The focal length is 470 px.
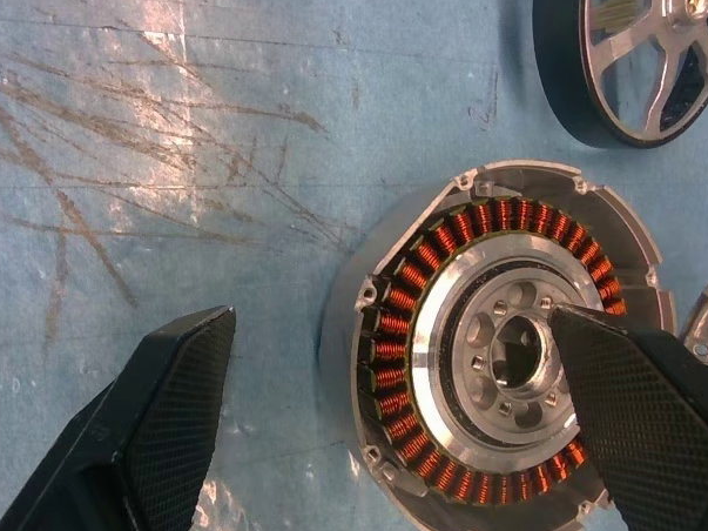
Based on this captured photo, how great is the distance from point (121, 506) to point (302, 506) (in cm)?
8.6

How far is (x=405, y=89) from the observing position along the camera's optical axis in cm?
14.4

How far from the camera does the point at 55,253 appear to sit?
106 millimetres

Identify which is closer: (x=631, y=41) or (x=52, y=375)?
(x=52, y=375)

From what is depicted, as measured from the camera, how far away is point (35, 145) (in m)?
0.10

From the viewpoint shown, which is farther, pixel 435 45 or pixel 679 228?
pixel 679 228

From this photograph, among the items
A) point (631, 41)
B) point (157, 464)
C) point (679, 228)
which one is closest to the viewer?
point (157, 464)

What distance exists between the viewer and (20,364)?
0.338 feet

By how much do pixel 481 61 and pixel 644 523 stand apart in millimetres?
135

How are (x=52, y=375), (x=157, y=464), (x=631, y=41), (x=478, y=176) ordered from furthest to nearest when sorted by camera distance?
(x=631, y=41) > (x=478, y=176) > (x=52, y=375) > (x=157, y=464)

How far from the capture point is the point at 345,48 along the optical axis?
0.14 m

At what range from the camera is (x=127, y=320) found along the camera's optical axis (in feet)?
0.37

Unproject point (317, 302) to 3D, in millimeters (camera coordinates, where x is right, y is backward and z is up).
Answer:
(-10, -134, -11)

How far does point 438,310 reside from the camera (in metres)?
0.12

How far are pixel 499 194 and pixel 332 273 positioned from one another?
2.09 inches

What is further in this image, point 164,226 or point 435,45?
point 435,45

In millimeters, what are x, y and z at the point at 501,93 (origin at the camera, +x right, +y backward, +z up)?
(50, -157, 58)

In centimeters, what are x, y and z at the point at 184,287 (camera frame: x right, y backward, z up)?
(-4.4, -11.8, -0.6)

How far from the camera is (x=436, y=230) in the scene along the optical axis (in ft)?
0.39

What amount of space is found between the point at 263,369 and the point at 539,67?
13.2 centimetres

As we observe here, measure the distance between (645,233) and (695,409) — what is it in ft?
0.29

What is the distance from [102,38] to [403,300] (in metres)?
0.10

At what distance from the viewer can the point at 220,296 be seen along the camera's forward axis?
0.12 m
